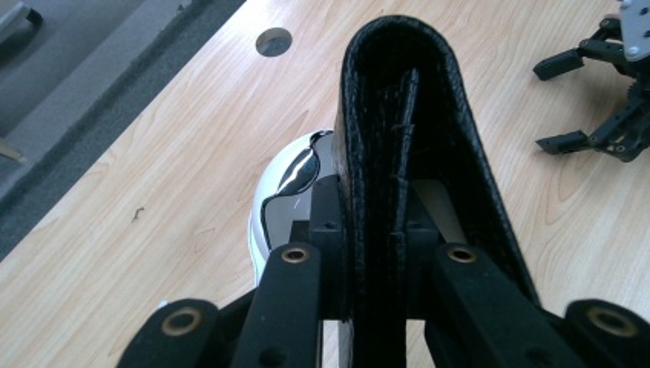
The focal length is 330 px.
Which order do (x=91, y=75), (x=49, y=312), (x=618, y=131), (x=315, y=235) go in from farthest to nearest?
1. (x=91, y=75)
2. (x=49, y=312)
3. (x=618, y=131)
4. (x=315, y=235)

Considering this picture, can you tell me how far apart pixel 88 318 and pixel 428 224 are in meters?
0.40

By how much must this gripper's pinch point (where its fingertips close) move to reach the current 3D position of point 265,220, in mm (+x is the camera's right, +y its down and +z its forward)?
(-52, 18, 125)

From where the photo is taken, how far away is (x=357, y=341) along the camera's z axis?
0.08m

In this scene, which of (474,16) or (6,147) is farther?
(6,147)

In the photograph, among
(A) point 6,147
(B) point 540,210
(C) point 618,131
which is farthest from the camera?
(A) point 6,147

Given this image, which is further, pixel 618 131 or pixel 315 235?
pixel 618 131

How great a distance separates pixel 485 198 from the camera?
3.41 inches

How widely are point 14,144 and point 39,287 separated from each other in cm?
119.1

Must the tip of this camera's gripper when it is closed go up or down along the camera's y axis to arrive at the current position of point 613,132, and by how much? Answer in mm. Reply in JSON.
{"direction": "up", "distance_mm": 52}

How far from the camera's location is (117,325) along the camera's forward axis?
0.33 m

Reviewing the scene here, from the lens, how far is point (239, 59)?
0.43 m

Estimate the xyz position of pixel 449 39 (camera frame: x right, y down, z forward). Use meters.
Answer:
(0.151, -0.176, 0.401)

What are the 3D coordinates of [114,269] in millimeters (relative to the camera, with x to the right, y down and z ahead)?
(-227, 91, 355)

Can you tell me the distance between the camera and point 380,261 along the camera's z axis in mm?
81

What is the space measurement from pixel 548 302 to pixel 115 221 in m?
0.45

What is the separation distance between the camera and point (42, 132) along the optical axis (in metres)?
1.19

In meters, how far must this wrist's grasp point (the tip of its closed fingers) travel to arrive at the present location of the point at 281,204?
0.13

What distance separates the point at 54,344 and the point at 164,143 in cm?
23.6

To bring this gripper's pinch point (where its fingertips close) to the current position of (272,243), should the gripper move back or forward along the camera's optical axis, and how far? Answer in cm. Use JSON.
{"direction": "forward", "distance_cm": 12.3}

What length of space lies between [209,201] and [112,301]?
0.14 m

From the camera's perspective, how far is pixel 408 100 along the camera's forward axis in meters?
0.09

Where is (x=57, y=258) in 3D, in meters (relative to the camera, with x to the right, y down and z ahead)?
(-0.298, 0.082, 0.368)

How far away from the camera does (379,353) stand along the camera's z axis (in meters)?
0.08

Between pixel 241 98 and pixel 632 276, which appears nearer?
pixel 632 276

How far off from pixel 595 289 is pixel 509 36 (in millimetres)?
287

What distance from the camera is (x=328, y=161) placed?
0.24 m
